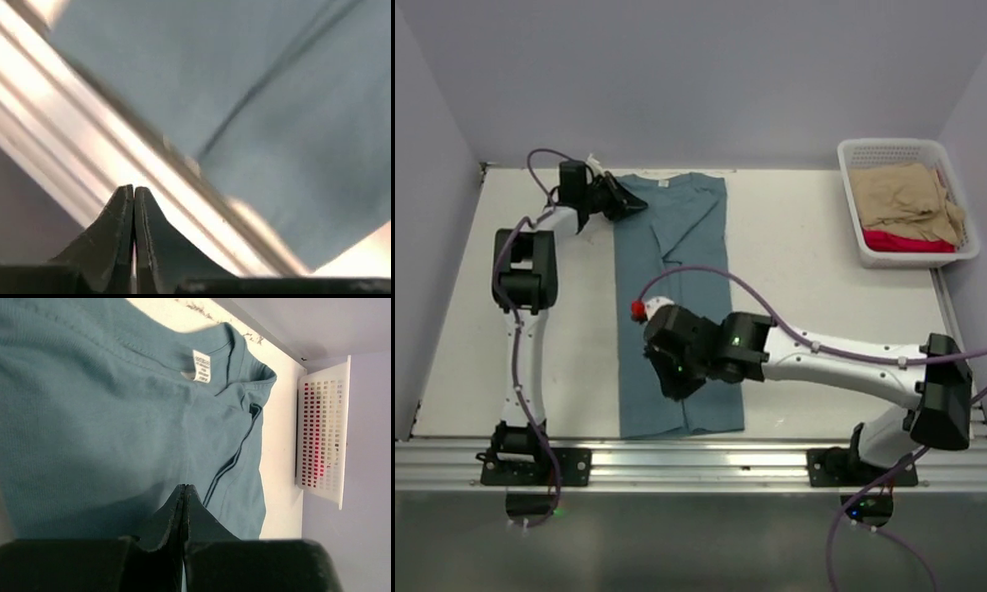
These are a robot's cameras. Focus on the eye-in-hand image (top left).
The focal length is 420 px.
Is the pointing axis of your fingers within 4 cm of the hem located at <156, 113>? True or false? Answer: false
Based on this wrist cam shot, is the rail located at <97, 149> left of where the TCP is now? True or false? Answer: true
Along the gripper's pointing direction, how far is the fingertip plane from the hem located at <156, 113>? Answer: 12.1 cm
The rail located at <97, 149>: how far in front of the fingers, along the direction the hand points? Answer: 11.5 cm
